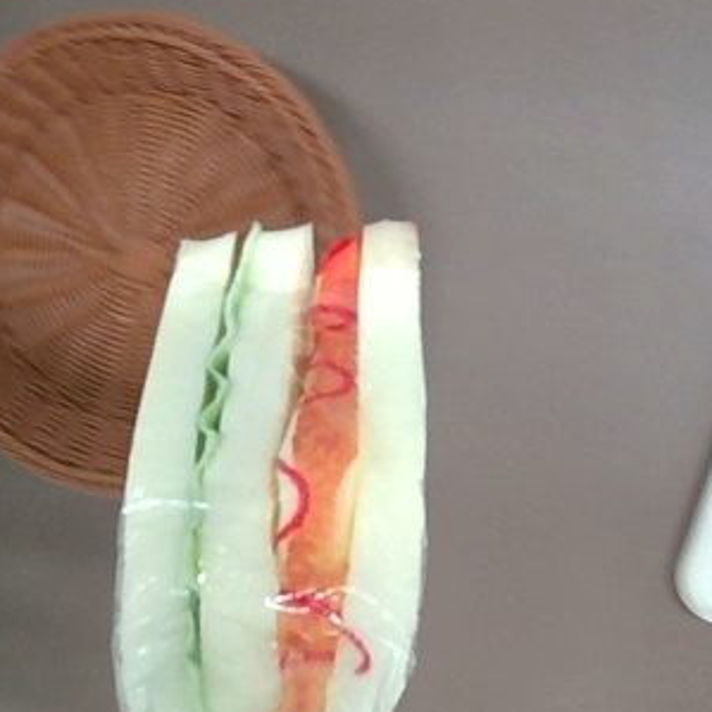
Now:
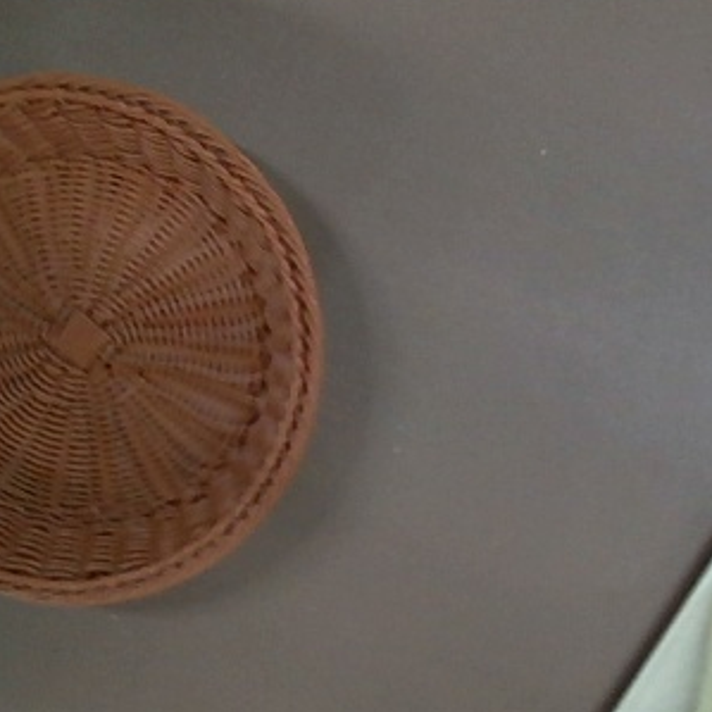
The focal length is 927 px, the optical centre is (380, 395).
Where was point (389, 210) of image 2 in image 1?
[384, 67]
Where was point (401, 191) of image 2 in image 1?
[390, 46]
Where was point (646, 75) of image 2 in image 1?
out of view
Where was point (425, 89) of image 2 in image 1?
out of view
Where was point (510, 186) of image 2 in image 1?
[490, 12]
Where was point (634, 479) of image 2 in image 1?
[676, 256]
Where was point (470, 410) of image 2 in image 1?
[505, 232]
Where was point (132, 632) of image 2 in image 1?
hidden
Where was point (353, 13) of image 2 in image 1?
out of view
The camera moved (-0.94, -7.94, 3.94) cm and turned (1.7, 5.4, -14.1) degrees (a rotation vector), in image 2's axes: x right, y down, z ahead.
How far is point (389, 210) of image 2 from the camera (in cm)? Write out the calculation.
Match in image 1: (384, 67)
Lens distortion: small
Corrected for the turn = (384, 67) rotated by (-1.7, -5.4, 14.1) degrees = (374, 97)
Disparity in y = 97 − 210 = -113 px
Pixels from centre = 97 − 395 = -298 px
Depth = (focal length × move down − pixels from centre × move ahead) ÷ disparity = (927 × (-7.94) − (-298) × 3.94) ÷ (-113) = (-7360.38 − (-1174.12)) ÷ (-113) = -6186.26 ÷ (-113) = 54.7 cm
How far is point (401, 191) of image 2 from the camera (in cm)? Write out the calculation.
Match in image 1: (390, 46)
Lens distortion: small
Corrected for the turn = (390, 46) rotated by (-1.7, -5.4, 14.1) degrees = (384, 79)
Disparity in y = 79 − 191 = -112 px
Pixels from centre = 79 − 395 = -316 px
Depth = (focal length × move down − pixels from centre × move ahead) ÷ disparity = (927 × (-7.94) − (-316) × 3.94) ÷ (-112) = (-7360.38 − (-1245.04)) ÷ (-112) = -6115.34 ÷ (-112) = 54.6 cm
